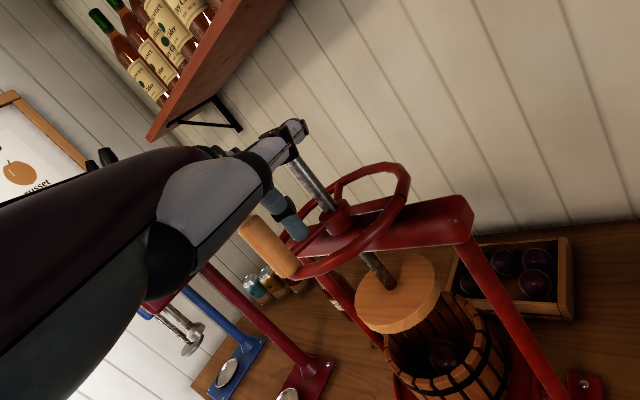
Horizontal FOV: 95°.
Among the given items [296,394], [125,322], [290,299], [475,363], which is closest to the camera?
[125,322]

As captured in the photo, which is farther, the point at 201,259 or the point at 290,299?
the point at 290,299

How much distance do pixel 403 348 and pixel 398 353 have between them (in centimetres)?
2.0

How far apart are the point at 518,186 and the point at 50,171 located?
4.143 feet

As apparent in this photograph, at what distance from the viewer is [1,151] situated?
2.744 feet

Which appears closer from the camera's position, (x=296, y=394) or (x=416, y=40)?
(x=416, y=40)

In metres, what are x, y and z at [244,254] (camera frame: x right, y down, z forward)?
(-0.322, 0.233, 1.256)

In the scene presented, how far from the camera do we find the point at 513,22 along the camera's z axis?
1.445 feet

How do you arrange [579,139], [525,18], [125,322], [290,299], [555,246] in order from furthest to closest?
[290,299] > [555,246] > [579,139] > [525,18] > [125,322]

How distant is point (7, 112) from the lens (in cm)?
86.1

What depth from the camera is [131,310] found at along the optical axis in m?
0.064

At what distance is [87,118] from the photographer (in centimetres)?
99.0

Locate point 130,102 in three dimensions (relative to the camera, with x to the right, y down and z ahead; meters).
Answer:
(-0.699, -0.360, 1.086)

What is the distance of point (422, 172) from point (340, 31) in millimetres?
354

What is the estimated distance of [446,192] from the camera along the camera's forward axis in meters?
0.698

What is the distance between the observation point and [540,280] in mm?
495

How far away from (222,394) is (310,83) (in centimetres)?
87.8

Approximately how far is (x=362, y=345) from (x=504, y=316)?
0.479 metres

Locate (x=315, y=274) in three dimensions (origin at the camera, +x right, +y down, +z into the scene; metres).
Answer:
(-0.004, 0.061, 0.242)

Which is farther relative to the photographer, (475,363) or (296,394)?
(296,394)

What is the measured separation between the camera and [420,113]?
604 mm

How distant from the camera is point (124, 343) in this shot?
3.070 feet

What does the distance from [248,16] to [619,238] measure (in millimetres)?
747
